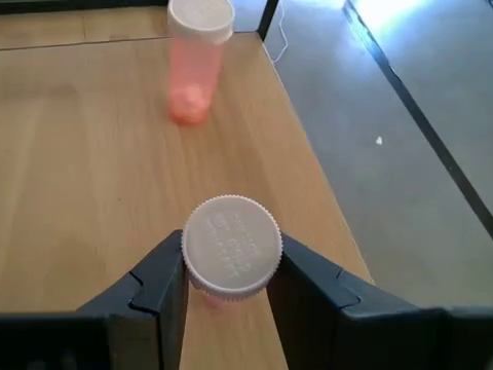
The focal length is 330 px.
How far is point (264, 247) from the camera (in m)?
0.085
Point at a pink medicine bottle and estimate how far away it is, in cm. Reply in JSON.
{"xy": [201, 19], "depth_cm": 12.8}
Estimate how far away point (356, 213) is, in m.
1.295
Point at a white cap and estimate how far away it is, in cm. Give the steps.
Location: (230, 234)
Edge pixels: (232, 195), (232, 299)
Size in the image = 299 − 195 = 104 px
True size ≈ 2.6 cm
Depth = focal length × true size ÷ size in the image = 330 × 2.6 ÷ 104 = 8.2 cm
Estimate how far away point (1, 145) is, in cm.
15.9
